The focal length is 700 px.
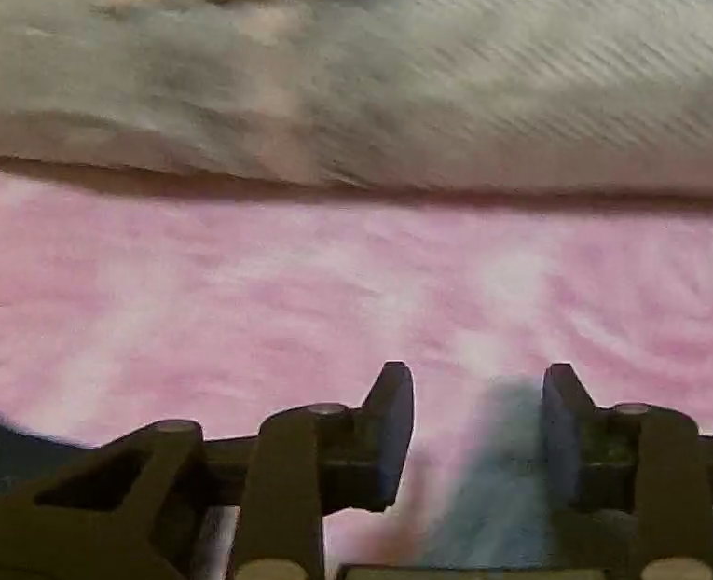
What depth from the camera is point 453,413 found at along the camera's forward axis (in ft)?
0.68

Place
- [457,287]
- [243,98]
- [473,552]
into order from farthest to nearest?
[243,98] → [457,287] → [473,552]

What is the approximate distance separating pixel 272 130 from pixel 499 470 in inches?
6.92

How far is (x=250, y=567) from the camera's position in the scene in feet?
0.23

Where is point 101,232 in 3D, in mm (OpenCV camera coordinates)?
(-130, -26, 337)

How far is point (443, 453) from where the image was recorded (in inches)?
7.87

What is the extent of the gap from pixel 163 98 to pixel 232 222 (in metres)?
0.07

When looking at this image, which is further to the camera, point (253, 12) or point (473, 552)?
point (253, 12)

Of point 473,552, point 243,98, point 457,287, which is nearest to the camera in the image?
point 473,552

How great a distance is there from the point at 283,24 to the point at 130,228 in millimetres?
127

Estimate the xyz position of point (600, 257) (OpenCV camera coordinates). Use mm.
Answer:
(83, -10, 227)

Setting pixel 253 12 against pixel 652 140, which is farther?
pixel 253 12

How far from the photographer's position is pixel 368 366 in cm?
23.1

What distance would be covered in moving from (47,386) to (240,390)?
0.10m

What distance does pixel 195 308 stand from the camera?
278mm

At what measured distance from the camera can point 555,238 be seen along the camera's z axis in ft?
0.78

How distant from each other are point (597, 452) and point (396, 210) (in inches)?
7.34

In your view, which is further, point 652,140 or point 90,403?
point 90,403

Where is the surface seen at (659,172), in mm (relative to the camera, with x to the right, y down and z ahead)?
(107, -41, 228)

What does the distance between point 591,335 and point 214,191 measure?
193 mm

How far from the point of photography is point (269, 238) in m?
0.29

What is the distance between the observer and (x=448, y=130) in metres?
0.26

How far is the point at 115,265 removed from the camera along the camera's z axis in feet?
1.03
